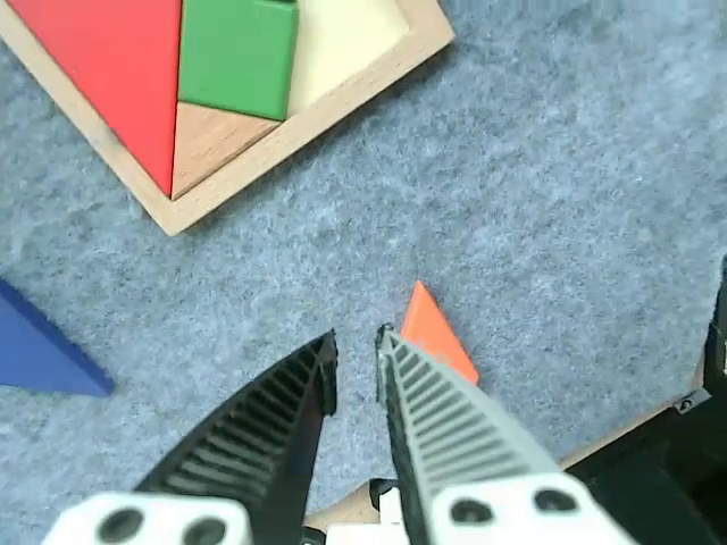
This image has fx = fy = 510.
The Euclidean distance from the orange parallelogram at pixel <437, 334> to the tray at pixel <342, 105> measures 9cm.
The distance from the camera to the tray at pixel <342, 105> is 17cm.
The orange parallelogram at pixel <437, 334> is at a depth of 20cm.
